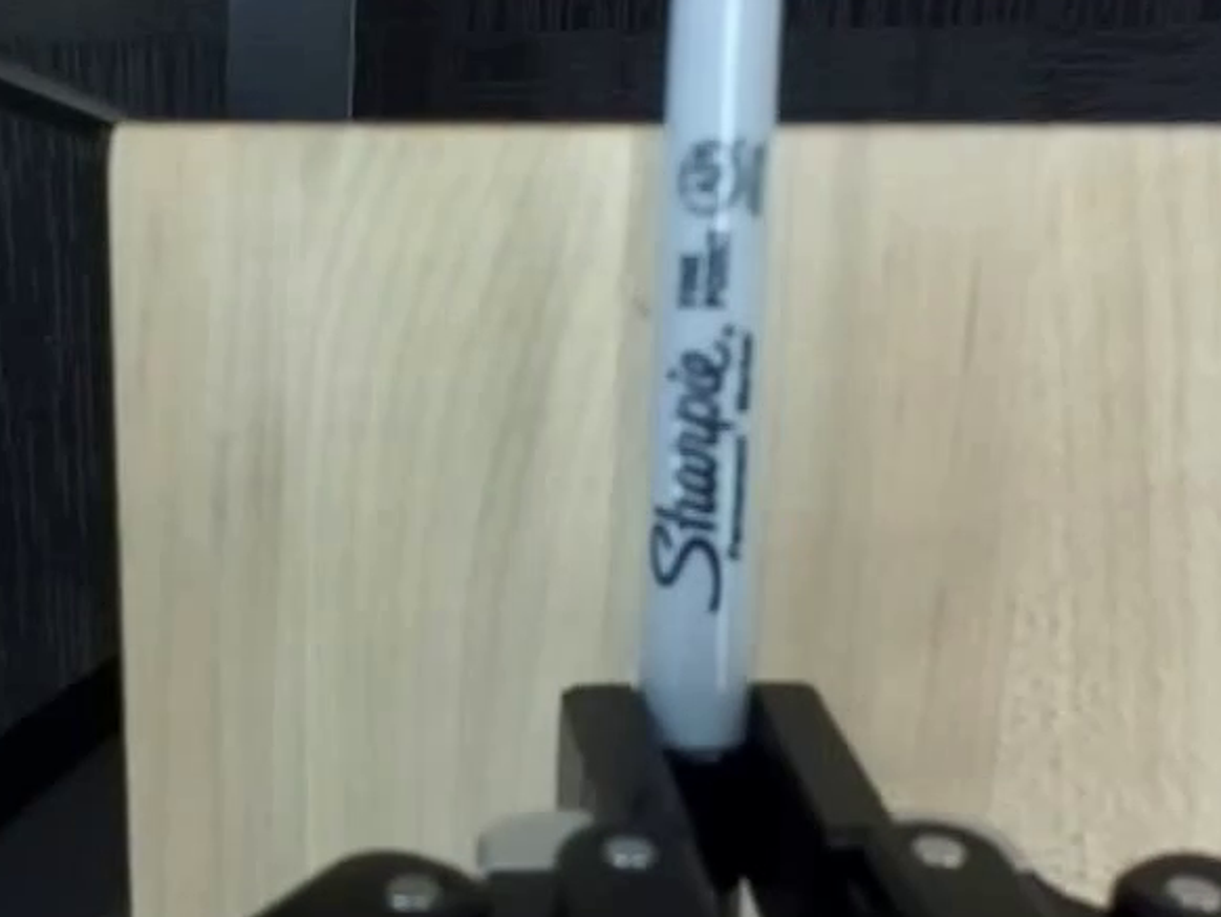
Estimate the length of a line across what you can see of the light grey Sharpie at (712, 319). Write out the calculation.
Real size: about 1.1 cm
Edges: (654, 317), (763, 322)
Apparent size = sqrt((763 - 654)^2 + (322 - 317)^2) = 109 px
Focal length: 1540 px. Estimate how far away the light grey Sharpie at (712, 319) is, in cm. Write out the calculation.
Distance from the camera = focal length * real size / apparent size = 1540 * 1.1 / 109 = 15.5 cm
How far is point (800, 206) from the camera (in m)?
0.176
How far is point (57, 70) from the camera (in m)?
1.075
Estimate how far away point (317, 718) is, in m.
0.202
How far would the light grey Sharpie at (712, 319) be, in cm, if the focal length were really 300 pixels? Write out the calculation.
Distance from the camera = focal length * real size / apparent size = 300 * 1.1 / 109 = 3.0 cm
